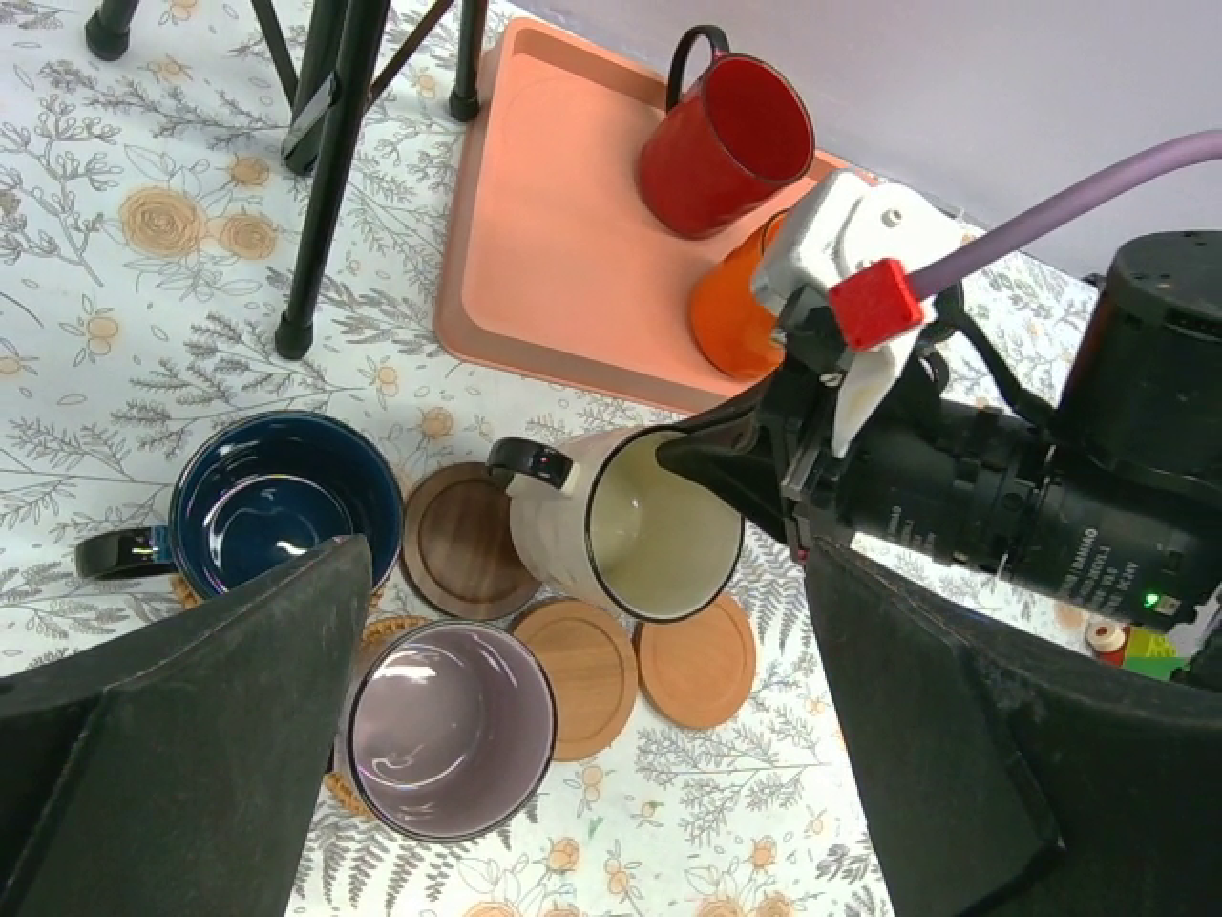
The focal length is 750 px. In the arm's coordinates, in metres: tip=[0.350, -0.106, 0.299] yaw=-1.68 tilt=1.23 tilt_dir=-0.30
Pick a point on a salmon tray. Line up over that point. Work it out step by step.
Salmon tray: at (554, 249)
Spot straight below the gripper: (332, 639)
Gap right in the picture ≈ 0.105 m
Gap up in the picture ≈ 0.246 m
Picture right, in the arm's axes = (cos(yaw), sin(yaw)) = (cos(-1.68), sin(-1.68)) = (-0.109, -0.994)
Picture up, in the arm's axes = (-sin(yaw), cos(yaw)) = (0.994, -0.109)
Move = gap right * picture right + gap up * picture up = 0.105 * (-0.109, -0.994) + 0.246 * (0.994, -0.109) = (0.233, -0.131) m
Goal = tip + move = (0.350, -0.106) + (0.233, -0.131) = (0.583, -0.237) m
Length of the move = sqrt(0.233^2 + (-0.131)^2) = 0.267 m
Lined up to begin with (within 0.02 m)? 0.267 >= 0.02, so no
